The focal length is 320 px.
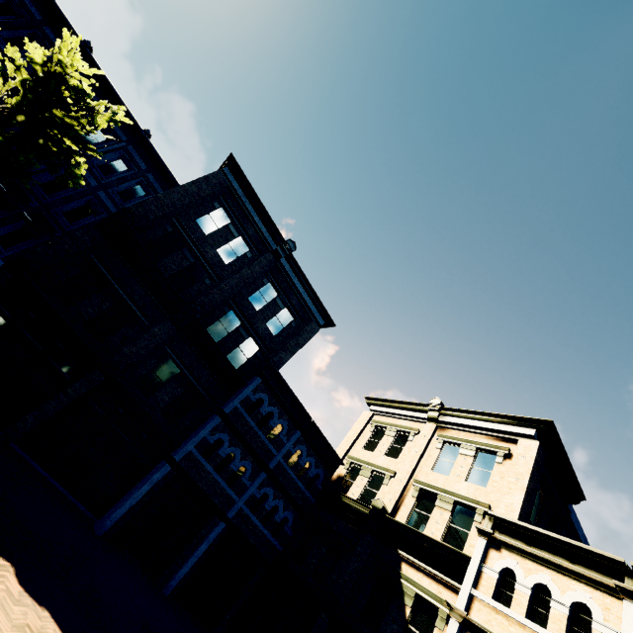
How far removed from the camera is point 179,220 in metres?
15.8

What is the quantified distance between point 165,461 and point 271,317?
886 centimetres

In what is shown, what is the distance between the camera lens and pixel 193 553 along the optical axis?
14148 millimetres

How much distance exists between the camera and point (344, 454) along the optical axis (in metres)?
20.4

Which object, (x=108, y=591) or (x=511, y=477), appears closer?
(x=108, y=591)

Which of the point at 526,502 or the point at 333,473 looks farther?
the point at 333,473

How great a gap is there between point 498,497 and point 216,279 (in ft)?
54.6

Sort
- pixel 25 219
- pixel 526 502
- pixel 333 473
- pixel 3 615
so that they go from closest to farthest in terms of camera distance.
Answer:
pixel 3 615 < pixel 526 502 < pixel 25 219 < pixel 333 473

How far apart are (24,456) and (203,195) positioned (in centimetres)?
1345

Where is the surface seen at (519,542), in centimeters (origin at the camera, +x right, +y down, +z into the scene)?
(725, 806, 1129)

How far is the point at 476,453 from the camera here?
1595cm

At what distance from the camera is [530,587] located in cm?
1014

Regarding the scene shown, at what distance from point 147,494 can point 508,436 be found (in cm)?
1677

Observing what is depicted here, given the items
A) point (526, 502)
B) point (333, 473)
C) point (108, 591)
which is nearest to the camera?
point (108, 591)

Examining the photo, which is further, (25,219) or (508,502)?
(25,219)

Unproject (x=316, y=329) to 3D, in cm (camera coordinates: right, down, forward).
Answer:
(3, 86, 2038)

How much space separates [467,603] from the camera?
34.8 feet

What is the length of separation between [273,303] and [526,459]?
14.7 m

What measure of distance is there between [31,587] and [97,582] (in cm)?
339

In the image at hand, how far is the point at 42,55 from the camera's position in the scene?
33.7 feet

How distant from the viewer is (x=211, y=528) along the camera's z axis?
1476 centimetres

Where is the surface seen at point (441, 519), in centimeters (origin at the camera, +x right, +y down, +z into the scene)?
(557, 904, 1408)

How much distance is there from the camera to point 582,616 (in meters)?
9.20
